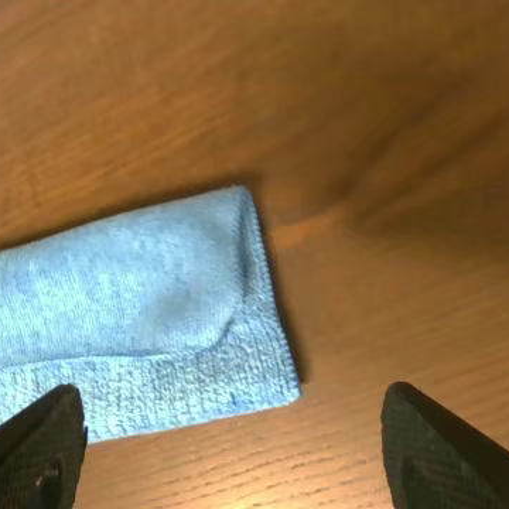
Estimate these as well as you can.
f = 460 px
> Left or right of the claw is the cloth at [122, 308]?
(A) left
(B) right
A
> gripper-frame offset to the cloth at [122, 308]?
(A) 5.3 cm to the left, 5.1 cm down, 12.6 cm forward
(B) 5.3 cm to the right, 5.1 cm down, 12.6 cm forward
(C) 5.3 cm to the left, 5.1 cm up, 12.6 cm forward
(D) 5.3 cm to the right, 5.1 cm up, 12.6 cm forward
A
